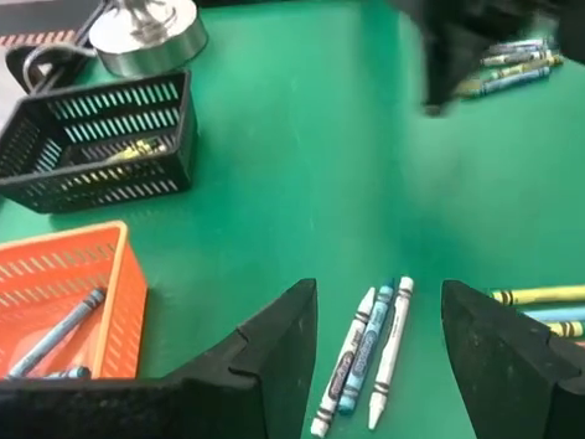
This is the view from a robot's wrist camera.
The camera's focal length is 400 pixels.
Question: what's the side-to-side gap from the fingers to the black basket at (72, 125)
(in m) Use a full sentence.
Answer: Measured sideways from the fingers, the position of the black basket at (72, 125) is 0.266 meters left.

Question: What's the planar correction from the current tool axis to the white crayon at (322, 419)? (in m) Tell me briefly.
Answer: You'd move 0.022 meters left and 0.116 meters down.

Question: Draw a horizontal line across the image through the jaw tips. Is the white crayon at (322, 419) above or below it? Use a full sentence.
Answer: In the image, the white crayon at (322, 419) is below the jaw tips.

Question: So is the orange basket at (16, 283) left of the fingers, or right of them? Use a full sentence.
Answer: Relative to my fingers, the orange basket at (16, 283) is on my left.

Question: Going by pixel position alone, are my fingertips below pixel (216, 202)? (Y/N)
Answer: Y.

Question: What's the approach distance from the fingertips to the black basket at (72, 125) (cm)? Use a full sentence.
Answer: The approach depth from the fingertips to the black basket at (72, 125) is about 28.5 centimeters.

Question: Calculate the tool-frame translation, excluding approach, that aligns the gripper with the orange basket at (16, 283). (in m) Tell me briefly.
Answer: You'd move 0.229 meters left and 0.070 meters down.

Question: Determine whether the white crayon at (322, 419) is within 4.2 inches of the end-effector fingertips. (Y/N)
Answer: N

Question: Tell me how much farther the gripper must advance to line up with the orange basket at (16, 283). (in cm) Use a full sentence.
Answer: The gripper's remaining advance to be level with the orange basket at (16, 283) is 13.8 centimeters.

